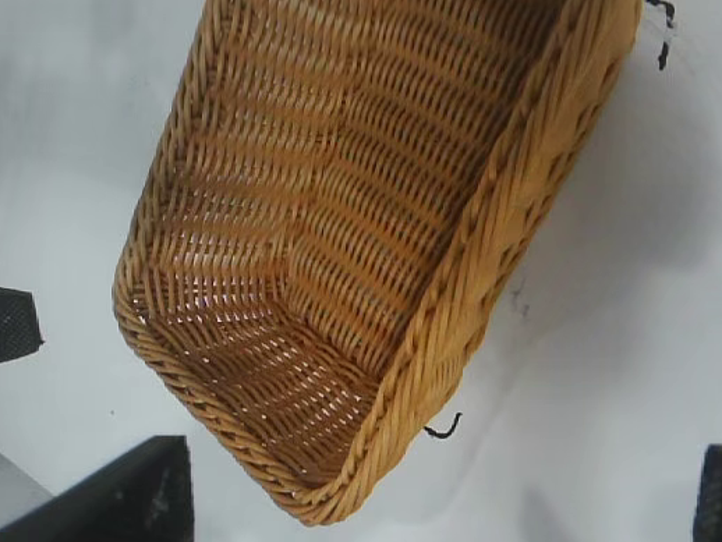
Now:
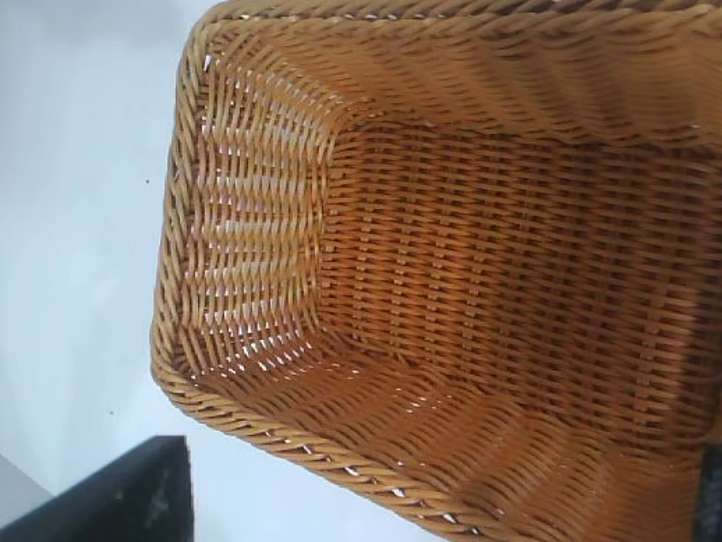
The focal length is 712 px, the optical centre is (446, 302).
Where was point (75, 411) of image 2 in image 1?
[76, 412]
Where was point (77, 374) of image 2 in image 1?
[77, 374]
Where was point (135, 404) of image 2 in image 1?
[136, 404]
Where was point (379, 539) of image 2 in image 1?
[379, 539]
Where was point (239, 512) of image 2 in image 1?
[238, 511]
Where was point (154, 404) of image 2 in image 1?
[154, 404]
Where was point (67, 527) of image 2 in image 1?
on the gripper
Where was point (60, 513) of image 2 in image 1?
on the gripper
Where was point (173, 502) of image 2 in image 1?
on the gripper
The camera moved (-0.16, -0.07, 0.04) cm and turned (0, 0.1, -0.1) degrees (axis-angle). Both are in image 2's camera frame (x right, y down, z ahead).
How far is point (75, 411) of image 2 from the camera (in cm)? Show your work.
In image 1: (76, 412)
Lens distortion: small
Without the rotation = (76, 412) rotated by (0, -0.1, 0.1) degrees = (74, 411)
Parallax in x = 74 - 75 = -1 px, too small to triangulate
Estimated depth ≈ 54.3 cm
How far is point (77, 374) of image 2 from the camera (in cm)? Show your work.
In image 1: (77, 374)
Lens distortion: small
Without the rotation = (77, 374) rotated by (0, -0.1, 0.1) degrees = (75, 373)
Parallax in x = 75 - 77 = -2 px, too small to triangulate
Estimated depth ≈ 54.0 cm
